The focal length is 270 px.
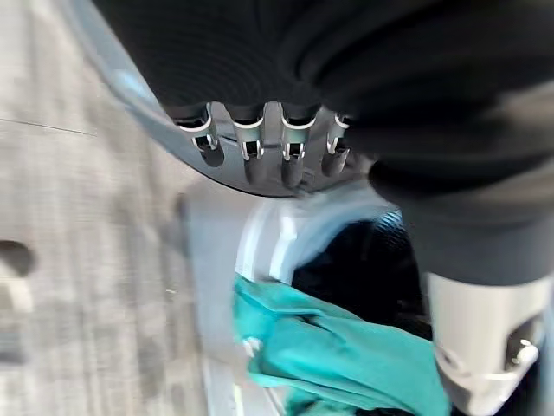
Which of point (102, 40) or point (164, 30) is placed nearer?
point (164, 30)

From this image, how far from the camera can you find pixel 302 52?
0.056m

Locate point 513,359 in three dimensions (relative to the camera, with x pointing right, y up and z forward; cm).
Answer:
(6.8, -3.9, 7.9)

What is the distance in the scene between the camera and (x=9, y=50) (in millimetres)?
400

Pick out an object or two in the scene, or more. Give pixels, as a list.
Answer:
- cloth (337,355)

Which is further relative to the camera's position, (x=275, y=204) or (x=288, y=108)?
(x=275, y=204)

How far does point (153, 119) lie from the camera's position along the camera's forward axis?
0.331 meters

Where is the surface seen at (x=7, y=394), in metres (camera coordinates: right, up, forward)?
(-0.387, -0.240, 0.370)

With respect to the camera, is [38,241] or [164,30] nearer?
[164,30]

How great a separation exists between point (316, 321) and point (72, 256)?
0.404m

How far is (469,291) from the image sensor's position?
0.232 feet

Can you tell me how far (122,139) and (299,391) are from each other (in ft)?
1.744

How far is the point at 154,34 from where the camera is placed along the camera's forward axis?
60 mm

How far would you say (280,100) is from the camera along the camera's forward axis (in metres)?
0.081

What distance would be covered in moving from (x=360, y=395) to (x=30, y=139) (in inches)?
23.14

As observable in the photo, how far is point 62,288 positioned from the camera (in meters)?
0.430

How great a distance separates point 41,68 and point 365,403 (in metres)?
0.676

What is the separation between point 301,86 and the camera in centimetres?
7.1
